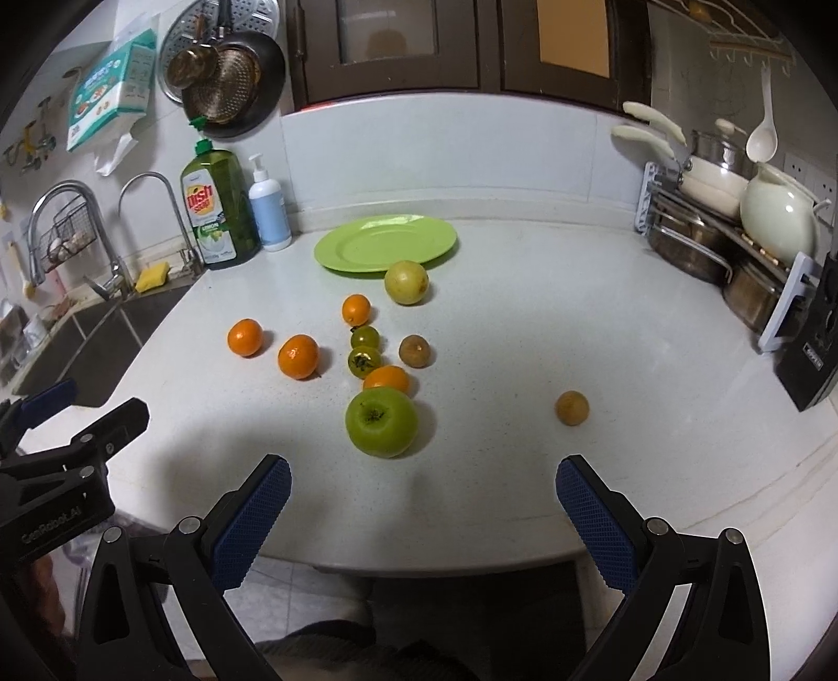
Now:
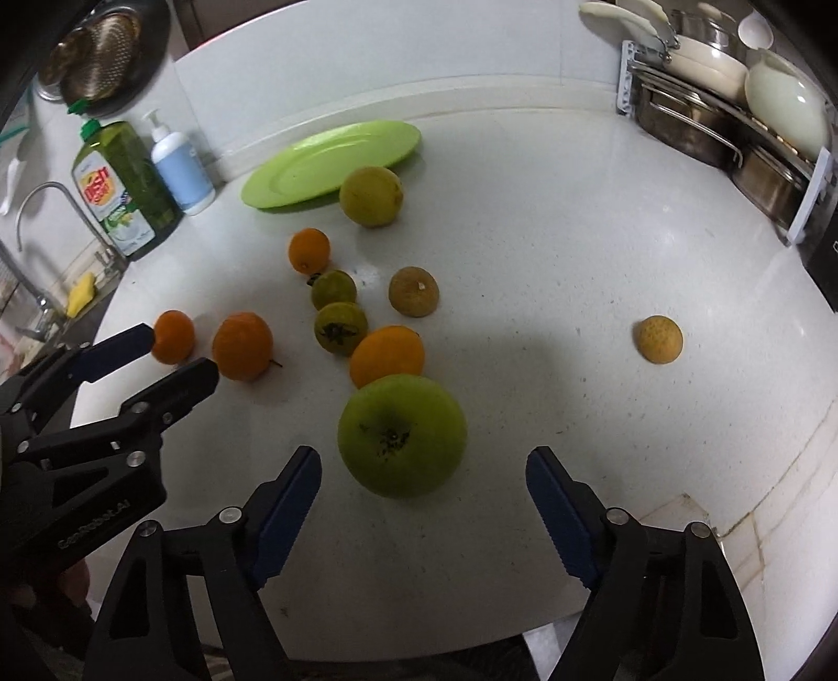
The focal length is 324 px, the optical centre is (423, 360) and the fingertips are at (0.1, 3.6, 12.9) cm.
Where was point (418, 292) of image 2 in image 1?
[416, 351]
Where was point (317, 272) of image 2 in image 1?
[358, 325]
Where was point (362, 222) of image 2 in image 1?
[395, 300]
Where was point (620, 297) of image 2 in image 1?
[557, 378]
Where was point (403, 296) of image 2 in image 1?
[406, 351]
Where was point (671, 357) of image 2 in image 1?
[577, 421]
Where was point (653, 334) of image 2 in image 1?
[564, 401]
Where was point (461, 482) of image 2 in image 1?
[409, 464]
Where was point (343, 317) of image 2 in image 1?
[367, 354]
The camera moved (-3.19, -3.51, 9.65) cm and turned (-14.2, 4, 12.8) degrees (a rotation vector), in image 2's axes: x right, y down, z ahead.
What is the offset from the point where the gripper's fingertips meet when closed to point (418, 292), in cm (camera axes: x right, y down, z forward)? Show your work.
Match in image 1: (416, 351)
Lens distortion: small
Corrected for the turn = (416, 351) rotated by (14.2, -4, -12.8) degrees = (382, 273)
Parallax in x = 382 - 418 = -36 px
Pixels from centre = 382 - 423 = -41 px
Depth = (focal length * move right - pixels from centre * move ahead) / parallax = (324 * (-3.19) - (-41) * 9.65) / (-36) = (-1033.56 - (-395.65)) / (-36) = -637.91 / (-36) = 17.7 cm
Right of the camera = (x - centre x) * depth / focal length = (418 - 423) * 17.7 / 324 = -0.3 cm
Down from the camera = (y - centre y) * depth / focal length = (292 - 360) * 17.7 / 324 = -3.7 cm
Offset = (right, down, depth) - fingertips = (-0.3, -3.7, 17.7) - (0.1, 3.6, 12.9) = (-0.4, -7.3, 4.8) cm
Between the fingers? no
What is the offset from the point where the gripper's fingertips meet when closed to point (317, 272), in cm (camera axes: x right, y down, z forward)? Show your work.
Match in image 1: (358, 325)
Lens distortion: too large to triangulate
Depth: about 21.5 cm
Right of the camera: about -7.6 cm
Down from the camera: about -6.3 cm
Offset = (right, down, depth) - fingertips = (-7.6, -6.3, 21.5) - (0.1, 3.6, 12.9) = (-7.7, -9.9, 8.6) cm
Between the fingers? no
